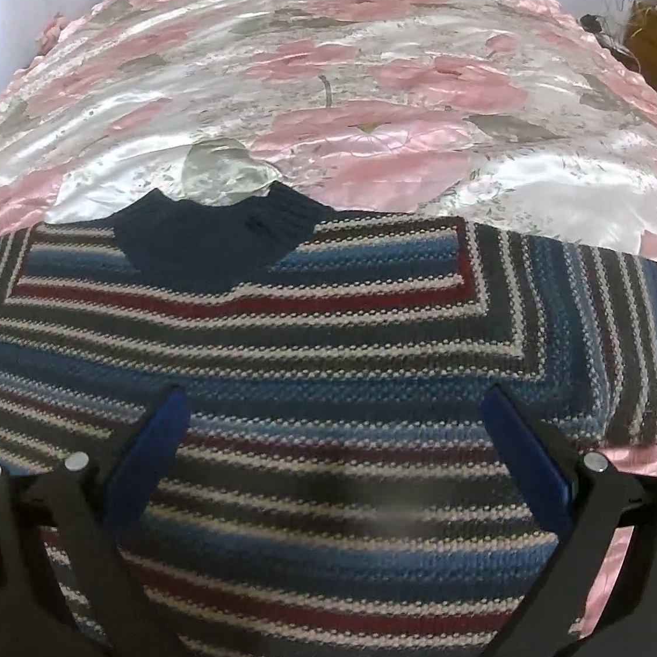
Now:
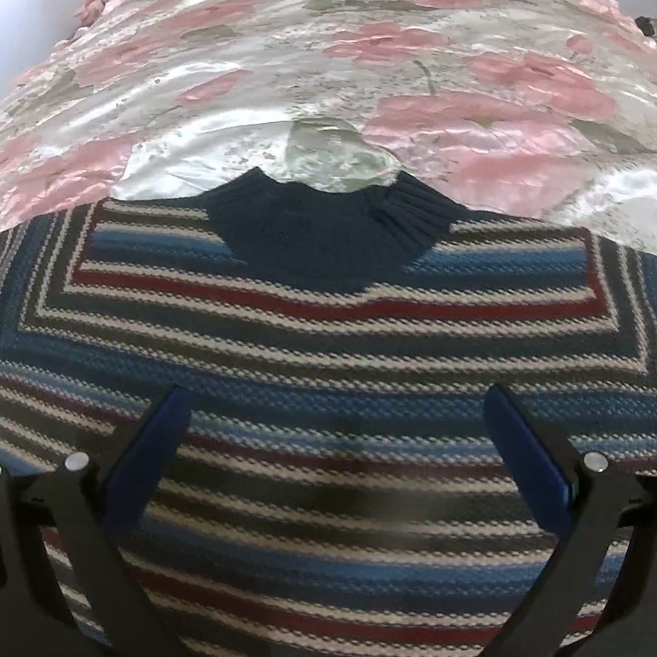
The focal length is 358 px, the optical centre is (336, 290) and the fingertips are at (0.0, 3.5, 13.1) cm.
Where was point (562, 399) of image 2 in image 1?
[416, 384]
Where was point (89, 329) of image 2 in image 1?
[22, 333]
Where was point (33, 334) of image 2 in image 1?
out of view
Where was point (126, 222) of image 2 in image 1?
[54, 242]
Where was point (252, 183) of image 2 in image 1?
[150, 203]
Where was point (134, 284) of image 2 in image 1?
[56, 294]
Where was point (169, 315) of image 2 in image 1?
[80, 319]
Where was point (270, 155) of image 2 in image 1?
[169, 176]
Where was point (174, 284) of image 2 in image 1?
[86, 293]
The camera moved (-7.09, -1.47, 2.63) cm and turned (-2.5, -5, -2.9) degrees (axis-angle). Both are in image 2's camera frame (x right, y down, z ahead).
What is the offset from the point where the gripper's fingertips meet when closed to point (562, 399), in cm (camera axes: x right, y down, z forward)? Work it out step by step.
In image 1: (416, 384)
Lens distortion: too large to triangulate
Depth ≈ 17.2 cm
Right of the camera ≈ 13.2 cm
Down from the camera ≈ 6.4 cm
From the fingertips = (right, down, depth) − fingertips = (13.2, 6.4, 17.2) − (0.0, 3.5, 13.1) = (13.2, 2.9, 4.1) cm
Is that point where the fingertips would close? no
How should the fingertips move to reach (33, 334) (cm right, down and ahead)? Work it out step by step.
In image 1: out of view, so can't triangulate
Depth ≈ 20.2 cm
Right of the camera ≈ -23.6 cm
Down from the camera ≈ 3.4 cm
From the fingertips = (right, down, depth) − fingertips = (-23.6, 3.4, 20.2) − (0.0, 3.5, 13.1) = (-23.6, -0.1, 7.1) cm
Is that point where the fingertips would close? no
